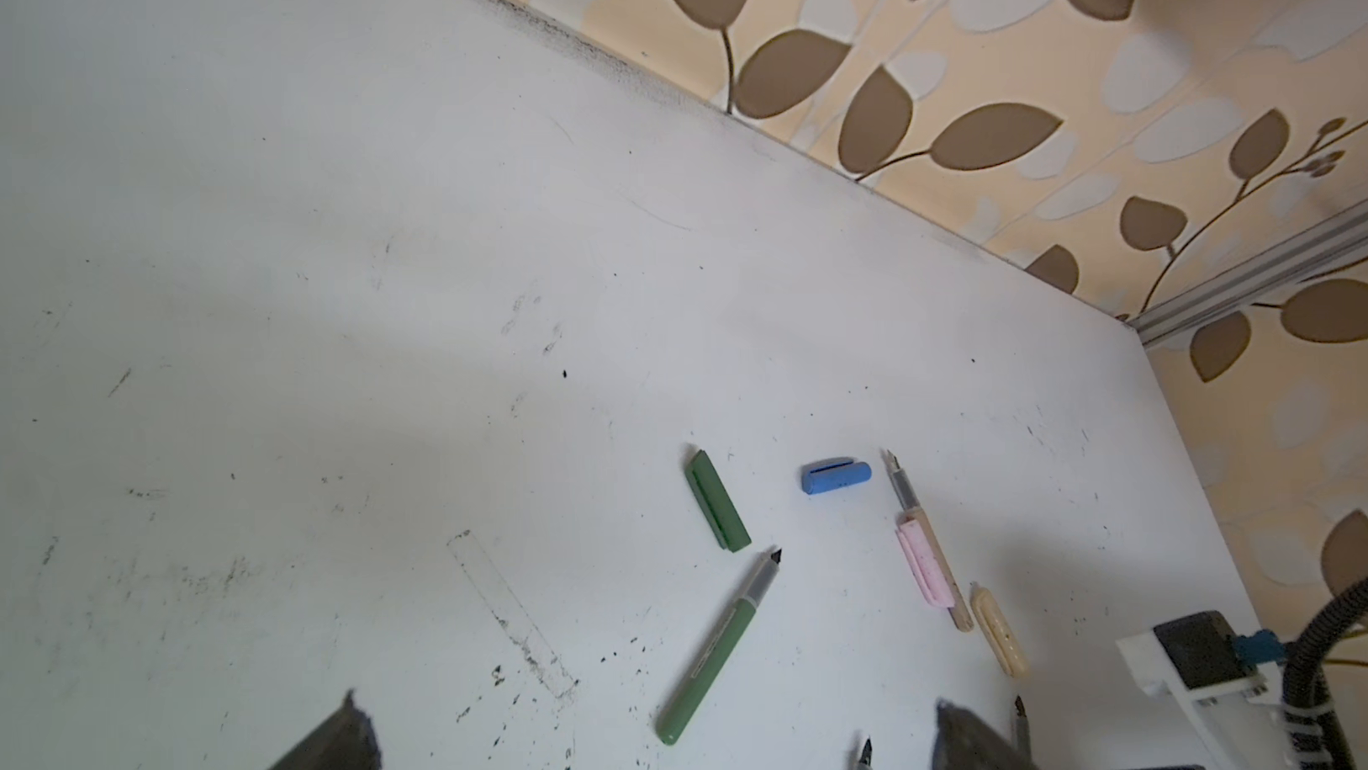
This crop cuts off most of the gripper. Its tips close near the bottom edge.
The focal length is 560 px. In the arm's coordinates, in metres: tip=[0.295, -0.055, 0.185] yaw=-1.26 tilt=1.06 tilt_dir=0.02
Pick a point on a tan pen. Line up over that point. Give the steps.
Tan pen: at (902, 490)
Spot straight below the gripper: (451, 760)
Error right in the picture ≈ 0.287 m
Error up in the picture ≈ 0.160 m
Picture right, in the arm's axes = (cos(yaw), sin(yaw)) = (cos(-1.26), sin(-1.26)) = (0.306, -0.952)
Picture up, in the arm's axes = (-sin(yaw), cos(yaw)) = (0.952, 0.306)
Move = error right × picture right + error up × picture up = 0.287 × (0.306, -0.952) + 0.160 × (0.952, 0.306) = (0.240, -0.224) m
Goal = tip + move = (0.295, -0.055) + (0.240, -0.224) = (0.535, -0.279) m
Distance to move = √(0.240² + (-0.224)²) = 0.328 m
Lined up before moving (within 0.02 m)? 0.328 ≥ 0.02, so no
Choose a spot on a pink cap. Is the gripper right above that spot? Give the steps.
Pink cap: at (923, 563)
Spot straight below the gripper: (451, 760)
Error right in the picture ≈ 0.292 m
Error up in the picture ≈ 0.110 m
Picture right, in the arm's axes = (cos(yaw), sin(yaw)) = (cos(-1.26), sin(-1.26)) = (0.306, -0.952)
Picture up, in the arm's axes = (-sin(yaw), cos(yaw)) = (0.952, 0.306)
Move = error right × picture right + error up × picture up = 0.292 × (0.306, -0.952) + 0.110 × (0.952, 0.306) = (0.194, -0.244) m
Goal = tip + move = (0.295, -0.055) + (0.194, -0.244) = (0.489, -0.299) m
Distance to move = √(0.194² + (-0.244)²) = 0.312 m
Lined up (within 0.02 m)? 0.312 ≥ 0.02, so no
